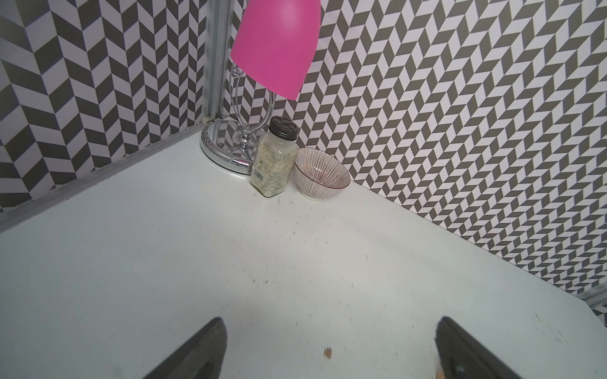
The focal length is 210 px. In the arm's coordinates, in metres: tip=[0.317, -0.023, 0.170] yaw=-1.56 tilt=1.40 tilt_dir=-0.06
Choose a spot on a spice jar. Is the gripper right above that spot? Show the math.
Spice jar: at (277, 147)
Where the gripper would land: below the picture
Offset right in the picture ≈ -0.053 m
Offset up in the picture ≈ 0.256 m
Picture right, in the arm's axes = (cos(yaw), sin(yaw)) = (cos(-1.56), sin(-1.56)) = (0.011, -1.000)
Picture up, in the arm's axes = (-sin(yaw), cos(yaw)) = (1.000, 0.011)
Move = offset right · picture right + offset up · picture up = -0.053 · (0.011, -1.000) + 0.256 · (1.000, 0.011) = (0.255, 0.056) m
Target = tip + move = (0.317, -0.023) + (0.255, 0.056) = (0.572, 0.033) m
Distance to move = √(0.255² + 0.056²) = 0.261 m
Lined up (within 0.02 m)? 0.261 ≥ 0.02, so no
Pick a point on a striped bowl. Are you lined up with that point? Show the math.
Striped bowl: at (321, 175)
Where the gripper would land: below the picture
Offset right in the picture ≈ 0.043 m
Offset up in the picture ≈ 0.345 m
Picture right, in the arm's axes = (cos(yaw), sin(yaw)) = (cos(-1.56), sin(-1.56)) = (0.011, -1.000)
Picture up, in the arm's axes = (-sin(yaw), cos(yaw)) = (1.000, 0.011)
Move = offset right · picture right + offset up · picture up = 0.043 · (0.011, -1.000) + 0.345 · (1.000, 0.011) = (0.345, -0.039) m
Target = tip + move = (0.317, -0.023) + (0.345, -0.039) = (0.662, -0.062) m
Distance to move = √(0.345² + (-0.039)²) = 0.347 m
Lined up (within 0.02 m)? 0.347 ≥ 0.02, so no
